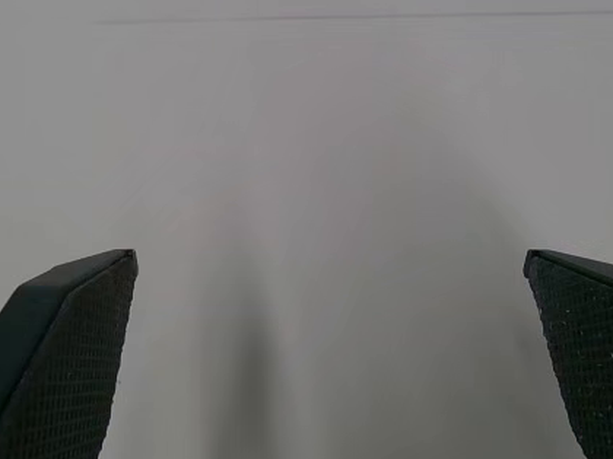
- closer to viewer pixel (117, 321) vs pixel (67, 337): Pixel (67, 337)
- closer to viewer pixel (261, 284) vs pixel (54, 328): Pixel (54, 328)
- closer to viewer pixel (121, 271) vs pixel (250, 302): Pixel (121, 271)
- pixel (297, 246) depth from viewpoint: 7.5 in
